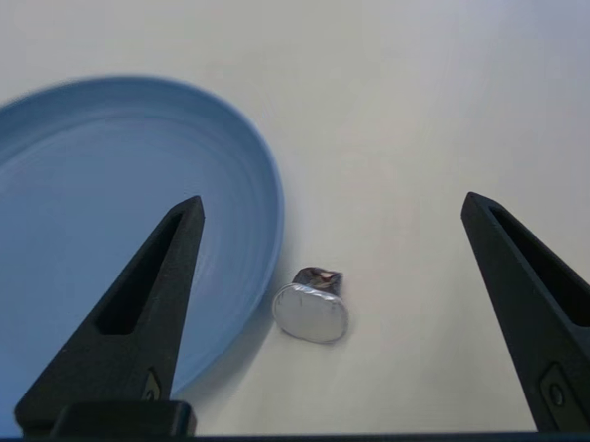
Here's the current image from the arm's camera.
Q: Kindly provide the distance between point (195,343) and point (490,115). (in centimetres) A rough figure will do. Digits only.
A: 23
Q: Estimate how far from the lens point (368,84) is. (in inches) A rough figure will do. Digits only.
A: 11
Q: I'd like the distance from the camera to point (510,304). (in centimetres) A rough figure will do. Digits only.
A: 9
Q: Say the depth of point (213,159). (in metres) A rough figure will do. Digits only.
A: 0.24
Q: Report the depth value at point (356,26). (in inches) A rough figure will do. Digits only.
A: 12
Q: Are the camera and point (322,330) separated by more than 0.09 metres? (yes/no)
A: Yes
